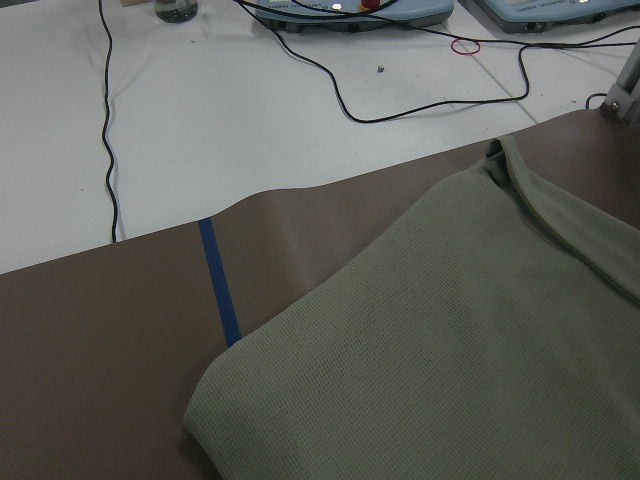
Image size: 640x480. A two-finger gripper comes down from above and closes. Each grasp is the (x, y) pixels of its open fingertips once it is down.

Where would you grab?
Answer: [[475, 171], [525, 149]]

